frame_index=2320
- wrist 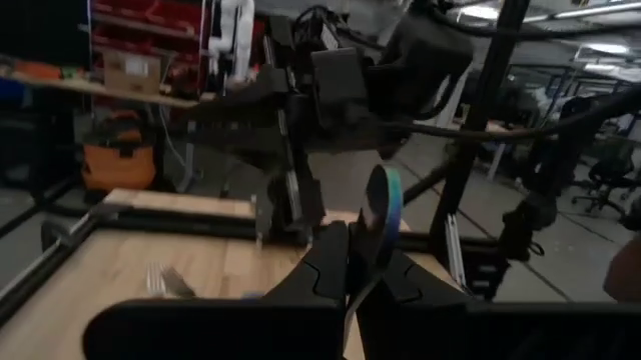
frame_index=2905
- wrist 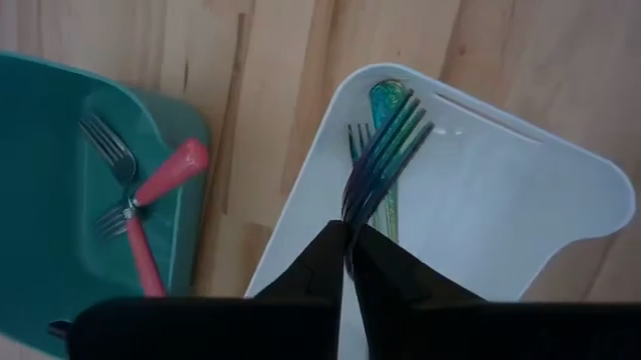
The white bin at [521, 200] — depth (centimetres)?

22 centimetres

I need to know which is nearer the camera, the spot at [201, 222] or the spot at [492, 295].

The spot at [492, 295]

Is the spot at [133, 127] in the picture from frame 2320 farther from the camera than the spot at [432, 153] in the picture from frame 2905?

Yes

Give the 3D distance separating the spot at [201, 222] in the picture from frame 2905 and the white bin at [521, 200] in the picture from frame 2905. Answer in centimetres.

25 centimetres

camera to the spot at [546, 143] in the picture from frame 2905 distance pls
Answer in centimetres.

21 centimetres

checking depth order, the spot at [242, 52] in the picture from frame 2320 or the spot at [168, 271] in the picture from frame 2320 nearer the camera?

The spot at [168, 271] in the picture from frame 2320

